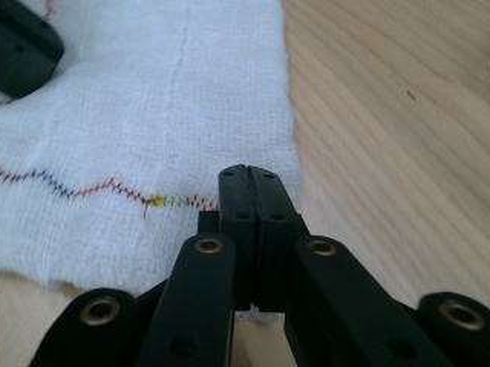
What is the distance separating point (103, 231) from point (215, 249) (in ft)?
0.145

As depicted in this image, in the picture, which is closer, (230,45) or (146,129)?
(146,129)

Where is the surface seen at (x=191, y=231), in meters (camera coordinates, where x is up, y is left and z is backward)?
(-0.014, 0.016, -0.097)

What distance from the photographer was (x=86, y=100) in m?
0.131

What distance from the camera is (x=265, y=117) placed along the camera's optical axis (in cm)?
13.7

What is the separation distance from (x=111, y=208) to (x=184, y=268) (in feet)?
0.155

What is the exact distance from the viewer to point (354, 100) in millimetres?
149

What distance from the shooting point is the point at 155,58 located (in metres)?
0.149

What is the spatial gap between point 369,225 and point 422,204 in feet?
0.073

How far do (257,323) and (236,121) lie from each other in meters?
0.070

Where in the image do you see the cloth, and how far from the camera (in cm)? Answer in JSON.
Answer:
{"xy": [147, 100], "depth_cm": 12.7}

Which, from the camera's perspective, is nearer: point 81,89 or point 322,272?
point 322,272

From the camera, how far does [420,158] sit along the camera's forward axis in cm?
13.6

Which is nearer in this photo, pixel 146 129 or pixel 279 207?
pixel 279 207

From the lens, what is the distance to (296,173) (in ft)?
0.417

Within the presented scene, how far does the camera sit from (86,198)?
10.0cm

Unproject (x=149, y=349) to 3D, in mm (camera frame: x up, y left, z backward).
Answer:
(-23, 13, -44)

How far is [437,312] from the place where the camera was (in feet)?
0.188
